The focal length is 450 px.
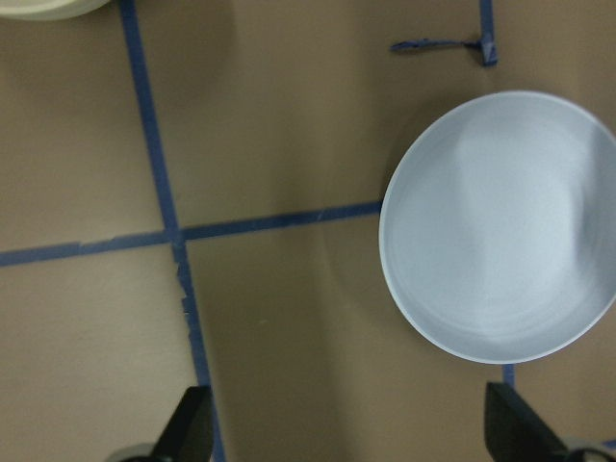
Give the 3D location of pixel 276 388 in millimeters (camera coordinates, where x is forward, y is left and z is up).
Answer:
(347, 30, -122)

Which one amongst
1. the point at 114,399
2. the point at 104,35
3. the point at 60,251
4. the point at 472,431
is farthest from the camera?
the point at 472,431

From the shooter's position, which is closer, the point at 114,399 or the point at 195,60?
the point at 195,60

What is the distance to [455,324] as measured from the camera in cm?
35.0

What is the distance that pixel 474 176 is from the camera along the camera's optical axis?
33.3cm

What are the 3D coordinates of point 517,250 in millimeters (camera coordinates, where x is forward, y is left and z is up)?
(350, -157, -16)

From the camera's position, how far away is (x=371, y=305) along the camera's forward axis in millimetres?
345

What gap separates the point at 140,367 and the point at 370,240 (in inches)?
7.58

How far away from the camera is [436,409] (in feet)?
1.219

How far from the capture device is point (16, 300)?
1.008 feet

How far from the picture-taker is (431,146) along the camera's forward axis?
318 mm

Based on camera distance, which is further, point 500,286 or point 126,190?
point 500,286

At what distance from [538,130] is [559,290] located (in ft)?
0.412

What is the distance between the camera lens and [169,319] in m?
0.324

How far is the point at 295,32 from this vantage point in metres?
0.299

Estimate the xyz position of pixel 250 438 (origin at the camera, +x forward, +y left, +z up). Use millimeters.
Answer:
(351, 51, -163)

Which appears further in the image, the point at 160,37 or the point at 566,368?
the point at 566,368

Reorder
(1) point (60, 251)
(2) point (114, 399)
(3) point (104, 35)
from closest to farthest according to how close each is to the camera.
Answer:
(3) point (104, 35), (1) point (60, 251), (2) point (114, 399)

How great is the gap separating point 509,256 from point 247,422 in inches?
9.47

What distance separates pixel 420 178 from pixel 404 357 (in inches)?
5.62

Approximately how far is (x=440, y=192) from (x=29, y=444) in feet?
1.162

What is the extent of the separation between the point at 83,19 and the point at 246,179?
141 millimetres

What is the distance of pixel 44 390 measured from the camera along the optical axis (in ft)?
1.056
